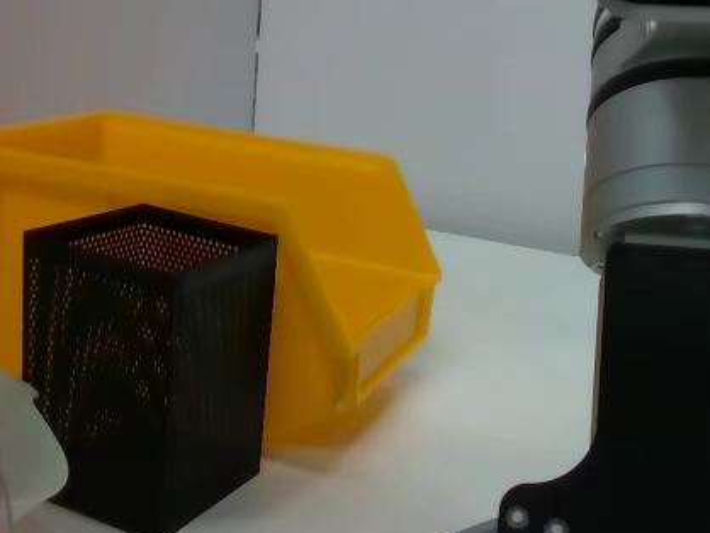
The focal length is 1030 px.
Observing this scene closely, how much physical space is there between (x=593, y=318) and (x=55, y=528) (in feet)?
1.386

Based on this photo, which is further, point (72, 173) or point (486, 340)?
point (486, 340)

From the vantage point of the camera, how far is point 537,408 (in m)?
0.555

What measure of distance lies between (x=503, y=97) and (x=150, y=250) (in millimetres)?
504

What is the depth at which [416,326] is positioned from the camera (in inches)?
21.64

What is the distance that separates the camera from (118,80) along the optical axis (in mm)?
740

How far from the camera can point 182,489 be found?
0.401 meters

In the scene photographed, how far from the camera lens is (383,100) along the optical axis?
91.7cm

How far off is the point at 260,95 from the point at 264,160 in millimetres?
391

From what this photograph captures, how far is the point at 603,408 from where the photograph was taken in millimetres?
236

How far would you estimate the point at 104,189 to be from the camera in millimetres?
462

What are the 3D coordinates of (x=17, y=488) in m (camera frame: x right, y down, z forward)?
(-0.109, 0.072, 0.339)

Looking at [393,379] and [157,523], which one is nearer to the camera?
[157,523]

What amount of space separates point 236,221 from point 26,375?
0.341 ft

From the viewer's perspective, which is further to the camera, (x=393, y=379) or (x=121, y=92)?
(x=121, y=92)

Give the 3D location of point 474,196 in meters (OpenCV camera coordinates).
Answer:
(0.106, -0.063, 0.913)

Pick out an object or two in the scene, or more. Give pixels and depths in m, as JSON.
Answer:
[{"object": "pen holder", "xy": [146, 370], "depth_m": 0.380}]

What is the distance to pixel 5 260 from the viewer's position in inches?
19.78
